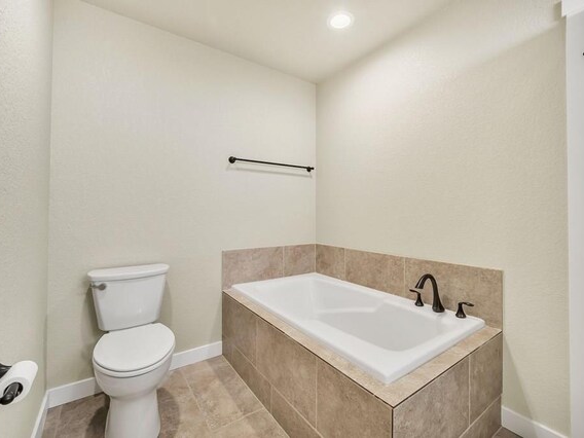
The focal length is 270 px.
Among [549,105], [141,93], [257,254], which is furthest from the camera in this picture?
[257,254]

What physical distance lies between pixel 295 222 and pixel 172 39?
1.80 meters

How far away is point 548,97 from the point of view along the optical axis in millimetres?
1307

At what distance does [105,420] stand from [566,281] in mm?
2567

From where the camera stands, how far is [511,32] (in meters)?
1.43

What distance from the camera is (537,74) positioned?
1.34 metres

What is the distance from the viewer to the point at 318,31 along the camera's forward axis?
6.53 ft

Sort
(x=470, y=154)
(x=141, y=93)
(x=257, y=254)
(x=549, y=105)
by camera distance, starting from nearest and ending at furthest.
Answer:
(x=549, y=105)
(x=470, y=154)
(x=141, y=93)
(x=257, y=254)

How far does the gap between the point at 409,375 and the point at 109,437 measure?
4.93 feet

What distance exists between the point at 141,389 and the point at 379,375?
1.11m

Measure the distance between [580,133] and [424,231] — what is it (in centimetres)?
91

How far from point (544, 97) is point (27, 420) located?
2902 millimetres

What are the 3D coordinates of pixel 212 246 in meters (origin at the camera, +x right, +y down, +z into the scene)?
(-0.65, 0.22, 2.26)

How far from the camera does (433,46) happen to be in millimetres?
1794

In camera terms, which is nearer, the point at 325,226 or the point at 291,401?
the point at 291,401

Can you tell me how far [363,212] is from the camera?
230cm

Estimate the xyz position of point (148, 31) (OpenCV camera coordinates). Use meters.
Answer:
(-1.04, -1.36, 2.01)

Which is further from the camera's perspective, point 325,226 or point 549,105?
point 325,226

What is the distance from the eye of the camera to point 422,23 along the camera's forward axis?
1.85m

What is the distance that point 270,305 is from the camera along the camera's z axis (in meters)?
1.79

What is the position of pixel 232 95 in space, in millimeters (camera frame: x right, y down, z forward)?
(-503, -1063, 2348)

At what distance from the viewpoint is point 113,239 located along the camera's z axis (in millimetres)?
1883

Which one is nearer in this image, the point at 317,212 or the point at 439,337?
the point at 439,337
